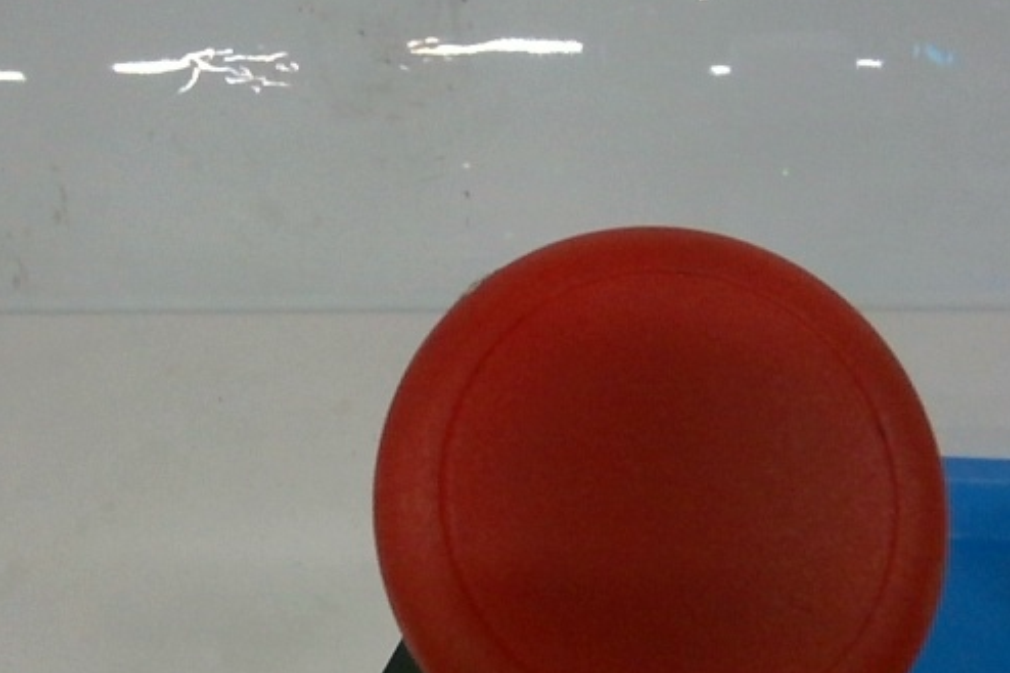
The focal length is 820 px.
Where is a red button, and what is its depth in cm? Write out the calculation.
Position in the image: (659, 514)
Edge pixels: (375, 515), (947, 515)
Size in pixels = 947 − 375 = 572 px
Physical size ≈ 4.4 cm
Depth = focal length × physical size / size in pixels = 820 × 4.4 / 572 = 6.3 cm
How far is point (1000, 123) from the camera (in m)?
0.46
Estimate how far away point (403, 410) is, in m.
0.06
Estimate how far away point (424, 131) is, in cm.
49.2
